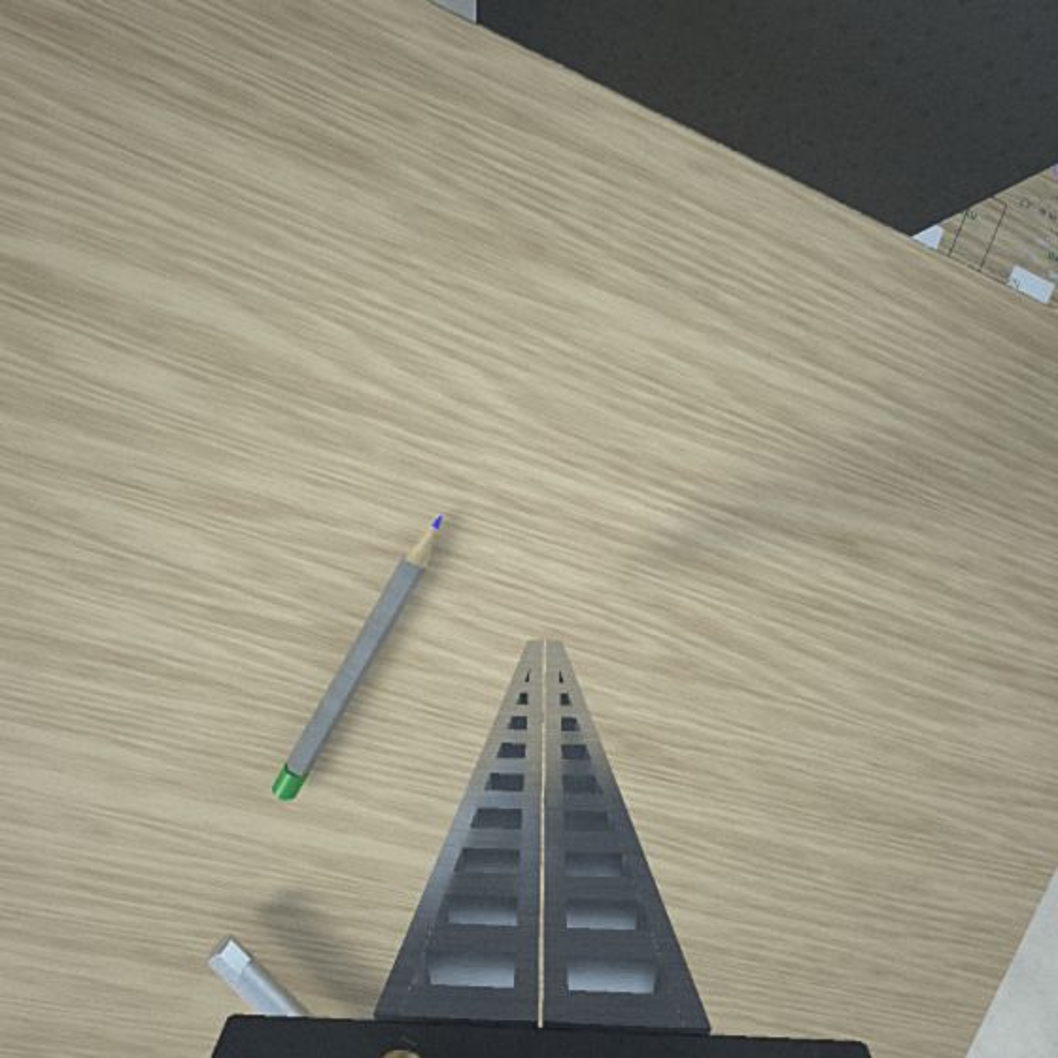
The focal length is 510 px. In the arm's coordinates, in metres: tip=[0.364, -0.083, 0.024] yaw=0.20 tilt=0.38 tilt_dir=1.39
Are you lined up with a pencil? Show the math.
Pencil: at (354, 667)
Going straight down, the gripper lands at: (532, 621)
Error right in the image ≈ -0.056 m
Error up in the image ≈ -0.011 m
Image right, in the arm's axes = (cos(yaw), sin(yaw)) = (cos(0.20), sin(0.20)) = (0.980, 0.199)
Image up, in the arm's axes = (-sin(yaw), cos(yaw)) = (-0.199, 0.980)
Move = error right · image right + error up · image up = -0.056 · (0.980, 0.199) + (-0.011) · (-0.199, 0.980) = (-0.053, -0.022) m
Goal = tip + move = (0.364, -0.083) + (-0.053, -0.022) = (0.311, -0.105) m
Length of the move = √((-0.053)² + (-0.022)²) = 0.057 m
Lined up (within 0.02 m)? 0.057 ≥ 0.02, so no
